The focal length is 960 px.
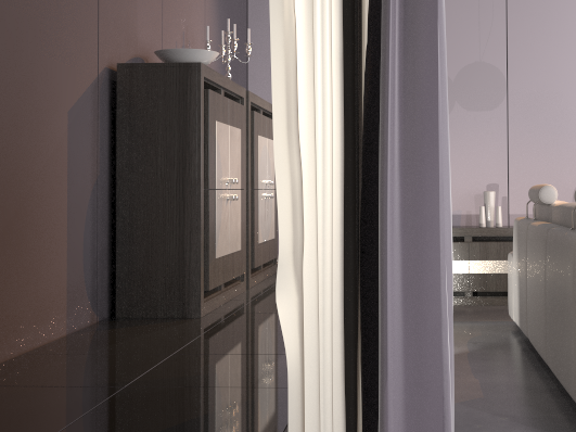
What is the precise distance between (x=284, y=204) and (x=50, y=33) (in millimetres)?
2555

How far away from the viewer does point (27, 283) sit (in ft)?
10.9

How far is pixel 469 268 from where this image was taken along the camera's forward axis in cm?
683

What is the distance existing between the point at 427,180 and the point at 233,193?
10.4ft

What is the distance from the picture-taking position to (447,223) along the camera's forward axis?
177 centimetres

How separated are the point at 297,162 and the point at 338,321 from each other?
477mm

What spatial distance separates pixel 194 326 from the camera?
3.87 metres

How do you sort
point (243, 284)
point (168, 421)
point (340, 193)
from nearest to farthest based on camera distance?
point (340, 193) < point (168, 421) < point (243, 284)

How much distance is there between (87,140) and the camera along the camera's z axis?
12.7ft

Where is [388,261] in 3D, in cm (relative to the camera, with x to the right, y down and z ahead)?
(17, 7, 158)

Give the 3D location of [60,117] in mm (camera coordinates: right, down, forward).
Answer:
(-831, -363, 3594)

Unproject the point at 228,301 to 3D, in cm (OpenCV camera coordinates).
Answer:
(-28, 41, 469)

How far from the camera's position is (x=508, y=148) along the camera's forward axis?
7.20 m

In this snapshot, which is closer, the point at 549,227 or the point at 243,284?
the point at 549,227

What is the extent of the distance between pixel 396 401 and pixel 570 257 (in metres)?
2.03

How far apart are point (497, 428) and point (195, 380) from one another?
3.87 feet

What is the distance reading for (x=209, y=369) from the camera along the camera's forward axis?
9.62ft

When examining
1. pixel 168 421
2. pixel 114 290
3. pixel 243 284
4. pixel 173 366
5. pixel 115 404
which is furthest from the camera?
pixel 243 284

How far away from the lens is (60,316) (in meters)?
3.62

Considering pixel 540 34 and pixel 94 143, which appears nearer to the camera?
pixel 94 143

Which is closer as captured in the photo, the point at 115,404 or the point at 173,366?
the point at 115,404

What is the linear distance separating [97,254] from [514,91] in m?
4.16

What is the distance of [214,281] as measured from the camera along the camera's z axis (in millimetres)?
4303
